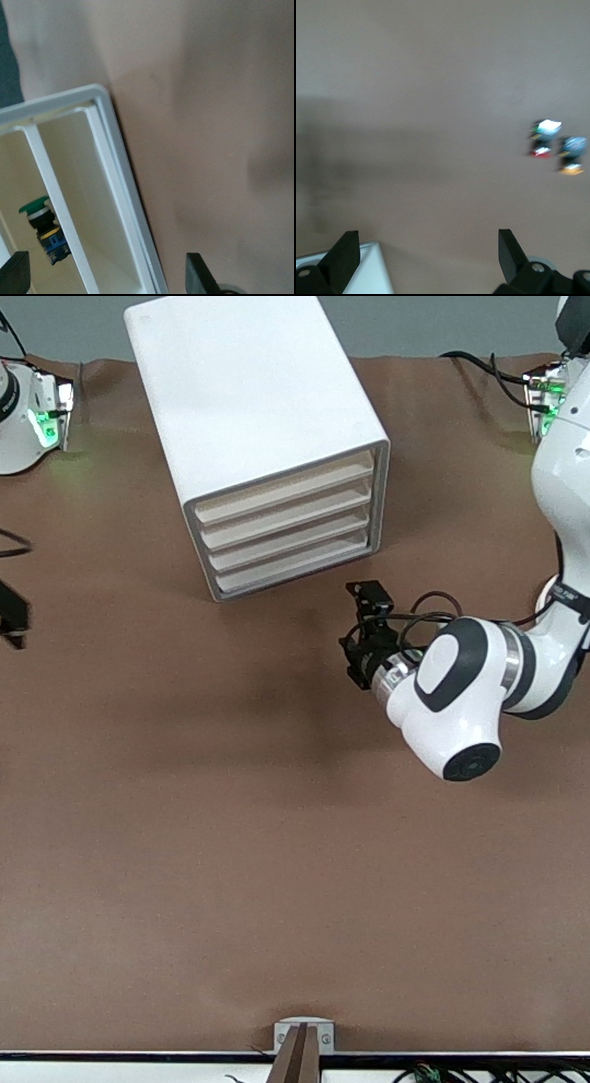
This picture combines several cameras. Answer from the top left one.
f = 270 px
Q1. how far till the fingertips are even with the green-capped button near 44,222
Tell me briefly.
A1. 15.4 cm forward.

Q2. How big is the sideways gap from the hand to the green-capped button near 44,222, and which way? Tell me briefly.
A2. Around 8.7 cm to the left.

